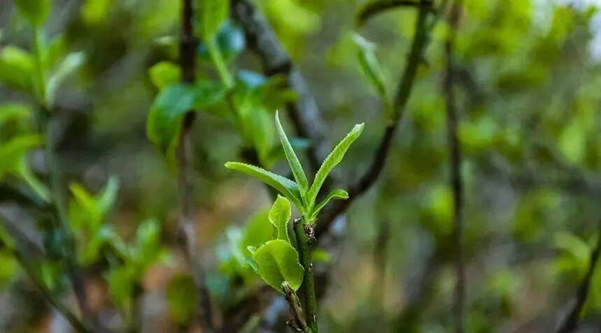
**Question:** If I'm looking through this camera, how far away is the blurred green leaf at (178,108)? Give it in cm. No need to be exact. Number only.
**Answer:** 42

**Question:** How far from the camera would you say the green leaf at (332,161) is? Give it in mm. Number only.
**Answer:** 323

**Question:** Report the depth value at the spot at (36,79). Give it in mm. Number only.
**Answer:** 504

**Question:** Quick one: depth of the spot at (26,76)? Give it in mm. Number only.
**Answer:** 503

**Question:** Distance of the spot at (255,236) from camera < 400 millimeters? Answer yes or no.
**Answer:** No.

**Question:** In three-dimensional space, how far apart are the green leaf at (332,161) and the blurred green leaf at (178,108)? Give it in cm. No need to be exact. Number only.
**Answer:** 12

